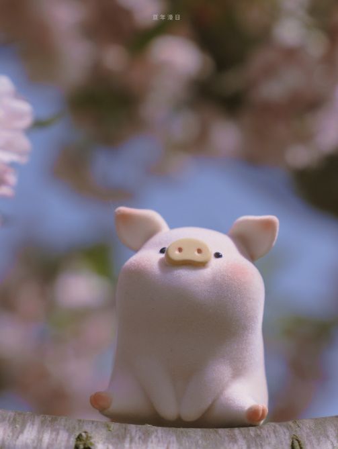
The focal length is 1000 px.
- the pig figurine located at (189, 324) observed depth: 12.4 inches.
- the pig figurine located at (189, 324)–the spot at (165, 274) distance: 0.7 inches.
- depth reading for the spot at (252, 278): 12.8 inches.
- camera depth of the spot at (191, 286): 12.4 inches.
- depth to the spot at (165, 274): 12.6 inches.
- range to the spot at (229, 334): 12.6 inches.
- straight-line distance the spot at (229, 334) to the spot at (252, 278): 0.8 inches.
